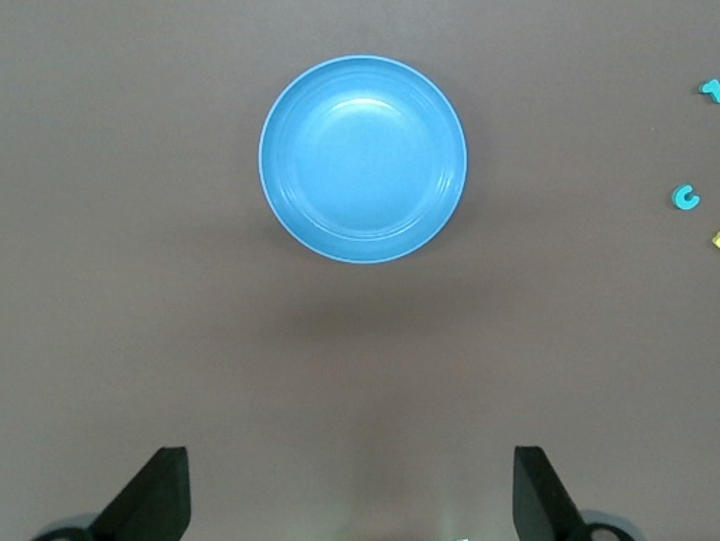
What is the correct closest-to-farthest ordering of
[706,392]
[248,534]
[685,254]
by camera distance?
[685,254] → [706,392] → [248,534]

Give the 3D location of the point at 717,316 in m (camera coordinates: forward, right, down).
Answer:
(0.586, 0.393, 0.051)

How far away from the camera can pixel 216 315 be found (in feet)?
1.975

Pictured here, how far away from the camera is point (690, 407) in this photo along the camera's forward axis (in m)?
0.622

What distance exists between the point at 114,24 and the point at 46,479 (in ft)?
1.712

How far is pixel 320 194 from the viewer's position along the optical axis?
0.548 metres

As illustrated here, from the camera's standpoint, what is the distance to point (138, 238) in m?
0.578

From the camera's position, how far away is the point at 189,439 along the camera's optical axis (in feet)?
2.143

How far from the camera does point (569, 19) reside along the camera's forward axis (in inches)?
19.53

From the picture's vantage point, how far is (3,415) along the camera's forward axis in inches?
25.57

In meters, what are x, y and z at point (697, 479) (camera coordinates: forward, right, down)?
(0.652, 0.409, 0.253)

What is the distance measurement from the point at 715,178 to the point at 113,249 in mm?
623

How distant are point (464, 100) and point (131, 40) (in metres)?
0.319

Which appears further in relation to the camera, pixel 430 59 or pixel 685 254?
pixel 685 254

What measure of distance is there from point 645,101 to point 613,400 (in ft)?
1.087

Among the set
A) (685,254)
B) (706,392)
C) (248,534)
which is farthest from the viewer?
(248,534)

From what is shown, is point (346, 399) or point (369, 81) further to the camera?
point (346, 399)

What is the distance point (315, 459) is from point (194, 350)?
0.189m

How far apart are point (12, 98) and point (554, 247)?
0.556 m

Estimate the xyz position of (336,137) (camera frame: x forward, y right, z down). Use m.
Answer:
(0.531, -0.022, -0.129)

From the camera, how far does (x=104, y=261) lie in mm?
587

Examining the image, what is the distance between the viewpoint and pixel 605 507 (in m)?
0.669

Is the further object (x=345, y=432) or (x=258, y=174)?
(x=345, y=432)
